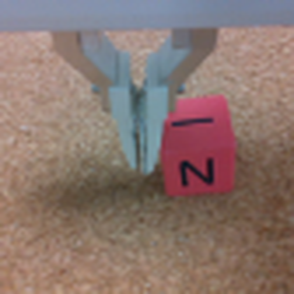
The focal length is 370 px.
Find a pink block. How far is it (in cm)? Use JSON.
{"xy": [194, 148], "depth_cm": 16.5}
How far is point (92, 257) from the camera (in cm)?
17.6
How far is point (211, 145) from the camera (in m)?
0.165
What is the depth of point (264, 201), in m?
0.182
